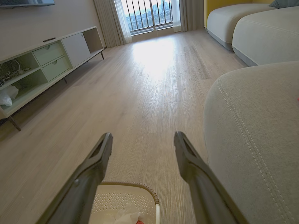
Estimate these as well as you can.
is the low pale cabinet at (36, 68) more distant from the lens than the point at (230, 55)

nope

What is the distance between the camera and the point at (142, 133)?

It's 33.4 inches away.

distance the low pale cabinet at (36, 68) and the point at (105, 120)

Around 34.2 inches.

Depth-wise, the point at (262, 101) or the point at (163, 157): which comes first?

The point at (262, 101) is closest.

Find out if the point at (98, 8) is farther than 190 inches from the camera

nope

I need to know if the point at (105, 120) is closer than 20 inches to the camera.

nope

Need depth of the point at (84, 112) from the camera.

Depth: 46.4 inches.

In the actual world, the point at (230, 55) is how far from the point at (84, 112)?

About 57.0 inches.

